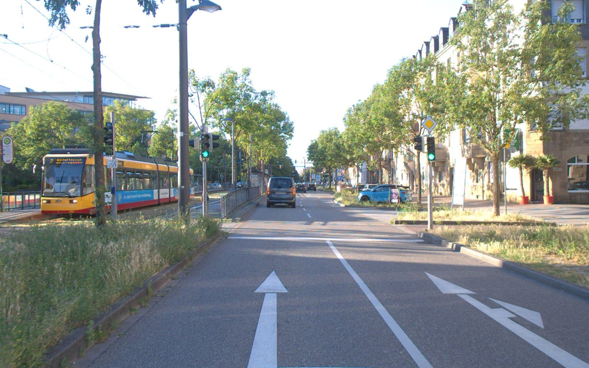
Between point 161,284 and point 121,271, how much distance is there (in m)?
0.64

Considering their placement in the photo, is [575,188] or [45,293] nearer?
[45,293]

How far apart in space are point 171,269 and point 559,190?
3414cm

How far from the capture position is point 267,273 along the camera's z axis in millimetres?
8696

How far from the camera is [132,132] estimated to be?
4386 centimetres

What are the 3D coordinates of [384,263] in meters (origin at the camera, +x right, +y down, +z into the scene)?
(1.79, 1.51, 10.04)

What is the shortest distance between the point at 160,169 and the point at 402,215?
2071 centimetres

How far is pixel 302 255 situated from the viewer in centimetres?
1100

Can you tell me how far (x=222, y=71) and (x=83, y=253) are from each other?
2495 cm

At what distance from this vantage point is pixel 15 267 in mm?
6375

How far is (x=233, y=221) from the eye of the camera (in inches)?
791

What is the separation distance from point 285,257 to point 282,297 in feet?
12.1

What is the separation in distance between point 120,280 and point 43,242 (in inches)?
79.9

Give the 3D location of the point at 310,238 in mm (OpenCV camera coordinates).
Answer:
(451, 1492, 14344)

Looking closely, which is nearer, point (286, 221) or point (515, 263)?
point (515, 263)

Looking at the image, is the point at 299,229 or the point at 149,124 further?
the point at 149,124

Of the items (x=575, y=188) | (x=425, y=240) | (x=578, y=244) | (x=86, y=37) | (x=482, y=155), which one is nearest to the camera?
(x=86, y=37)

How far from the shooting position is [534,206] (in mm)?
32205

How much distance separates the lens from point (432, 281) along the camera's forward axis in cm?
805

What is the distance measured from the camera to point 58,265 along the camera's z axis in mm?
6492

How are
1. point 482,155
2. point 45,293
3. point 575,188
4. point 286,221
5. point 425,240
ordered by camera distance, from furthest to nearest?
1. point 482,155
2. point 575,188
3. point 286,221
4. point 425,240
5. point 45,293

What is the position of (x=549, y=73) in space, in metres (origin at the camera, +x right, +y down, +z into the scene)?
(9.47, -3.92, 18.55)

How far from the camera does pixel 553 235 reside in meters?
12.0
